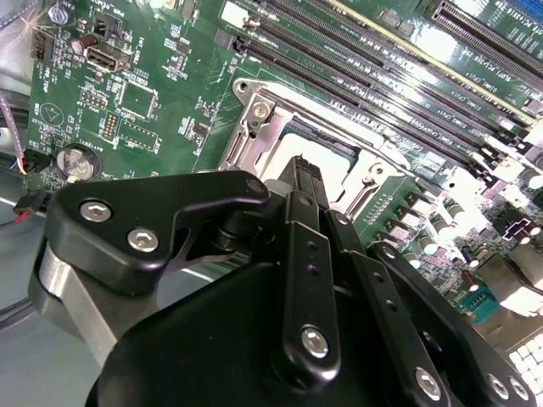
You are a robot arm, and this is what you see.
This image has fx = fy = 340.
Query: Depth reading at point (178, 314)?
Result: 6.5 centimeters.
Query: Estimate the distance between the camera and point (120, 16).
Result: 14.9 centimeters.
Query: which one is more distant point (449, 47) or point (348, 343)
Result: Point (449, 47).
Query: Kindly provide the distance between point (348, 343) and point (463, 67).
Result: 14.1 centimeters.
Query: What distance is there between point (86, 176) and point (449, 47)?
Result: 19.5 centimeters.
